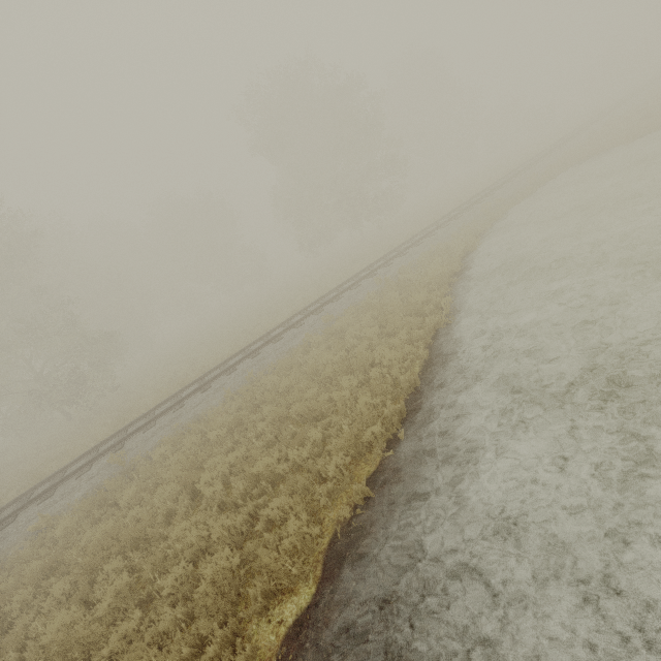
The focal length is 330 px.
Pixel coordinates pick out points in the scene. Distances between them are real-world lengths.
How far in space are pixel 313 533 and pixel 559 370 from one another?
212 inches

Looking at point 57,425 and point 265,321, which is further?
point 57,425

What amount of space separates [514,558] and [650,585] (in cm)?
120

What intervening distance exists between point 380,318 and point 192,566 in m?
8.42

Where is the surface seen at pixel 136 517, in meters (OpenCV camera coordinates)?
(-4.79, 4.64, 8.18)

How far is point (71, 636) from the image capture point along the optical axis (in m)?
5.25

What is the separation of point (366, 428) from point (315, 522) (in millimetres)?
2033

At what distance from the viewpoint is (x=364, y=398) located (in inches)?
287

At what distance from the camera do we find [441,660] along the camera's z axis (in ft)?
11.4

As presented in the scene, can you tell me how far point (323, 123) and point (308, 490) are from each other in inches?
1285

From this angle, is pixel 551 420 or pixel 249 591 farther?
pixel 551 420

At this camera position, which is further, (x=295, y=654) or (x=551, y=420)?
(x=551, y=420)

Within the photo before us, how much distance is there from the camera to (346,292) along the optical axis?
1688cm

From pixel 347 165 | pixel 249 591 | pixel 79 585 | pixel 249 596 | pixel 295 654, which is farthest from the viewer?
pixel 347 165

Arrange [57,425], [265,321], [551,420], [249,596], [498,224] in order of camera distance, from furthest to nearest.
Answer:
[57,425]
[265,321]
[498,224]
[551,420]
[249,596]

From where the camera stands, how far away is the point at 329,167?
34.0 m

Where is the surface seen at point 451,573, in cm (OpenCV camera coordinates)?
(151, 304, 412)

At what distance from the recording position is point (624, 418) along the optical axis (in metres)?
4.93

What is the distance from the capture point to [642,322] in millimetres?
6523

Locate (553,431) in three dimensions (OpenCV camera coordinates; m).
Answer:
(3.55, 1.61, 5.28)

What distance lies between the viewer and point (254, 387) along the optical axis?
39.5ft

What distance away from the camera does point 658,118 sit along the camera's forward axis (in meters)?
18.0
